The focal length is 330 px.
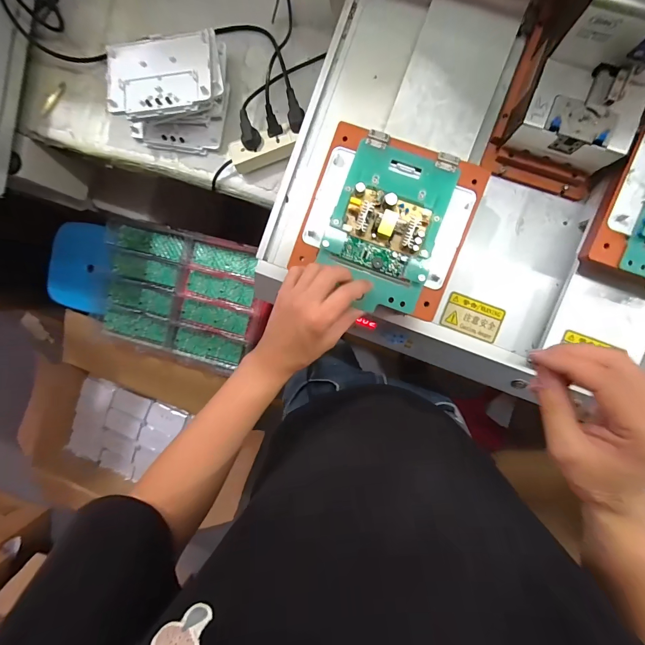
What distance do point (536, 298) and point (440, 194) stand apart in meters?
0.205

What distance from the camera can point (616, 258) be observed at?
0.391 m

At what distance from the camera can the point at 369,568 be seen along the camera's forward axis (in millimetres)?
297

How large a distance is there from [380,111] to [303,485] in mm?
500

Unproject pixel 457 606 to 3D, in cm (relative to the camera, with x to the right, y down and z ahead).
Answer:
(11.7, 24.5, 28.4)

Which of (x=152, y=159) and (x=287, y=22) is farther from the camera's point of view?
(x=152, y=159)

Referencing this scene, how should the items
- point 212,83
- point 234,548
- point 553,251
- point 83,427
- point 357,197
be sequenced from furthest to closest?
point 83,427
point 212,83
point 553,251
point 357,197
point 234,548

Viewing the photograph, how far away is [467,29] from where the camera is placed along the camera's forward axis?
430 mm

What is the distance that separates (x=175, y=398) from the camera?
1.284 metres

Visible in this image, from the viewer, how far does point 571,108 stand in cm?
37.5

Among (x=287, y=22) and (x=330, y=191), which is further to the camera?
(x=287, y=22)

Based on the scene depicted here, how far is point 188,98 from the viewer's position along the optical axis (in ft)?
1.859

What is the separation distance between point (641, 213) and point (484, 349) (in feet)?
0.763

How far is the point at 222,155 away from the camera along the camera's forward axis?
646 millimetres

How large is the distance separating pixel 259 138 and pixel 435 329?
1.495 ft

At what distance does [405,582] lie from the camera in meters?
0.294

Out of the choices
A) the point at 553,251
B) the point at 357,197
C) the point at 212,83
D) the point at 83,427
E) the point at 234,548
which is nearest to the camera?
the point at 234,548

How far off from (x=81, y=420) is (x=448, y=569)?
1422 millimetres

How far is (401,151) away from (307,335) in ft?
0.853

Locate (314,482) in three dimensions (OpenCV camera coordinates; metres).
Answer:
(-0.008, 0.155, 0.319)

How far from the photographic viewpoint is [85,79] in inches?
26.28

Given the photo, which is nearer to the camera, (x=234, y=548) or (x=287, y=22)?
(x=234, y=548)

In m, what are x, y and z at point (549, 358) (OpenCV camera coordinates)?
(0.168, 0.027, 0.244)
